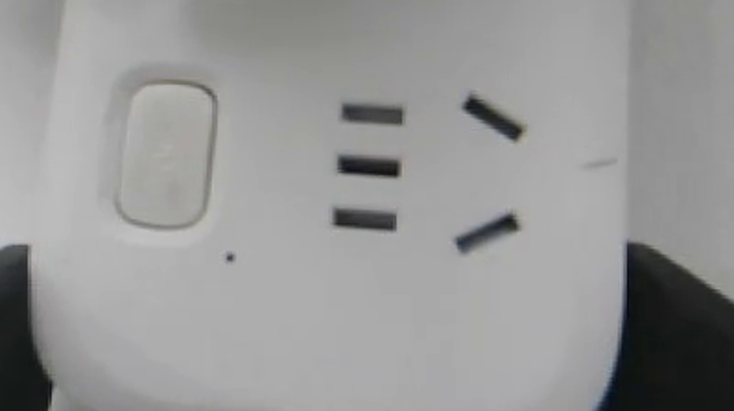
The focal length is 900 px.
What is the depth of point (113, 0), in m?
0.115
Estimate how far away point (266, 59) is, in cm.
11.0
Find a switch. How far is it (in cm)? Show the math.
Pixel: (168, 146)
Opposite edges: (160, 228), (174, 83)
Size in the image = sqrt((174 - 160)^2 + (228 - 83)^2) = 146 px
True size ≈ 1.8 cm
Depth = focal length * true size / size in the image = 900 * 1.8 / 146 = 11.1 cm
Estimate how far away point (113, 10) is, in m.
0.115
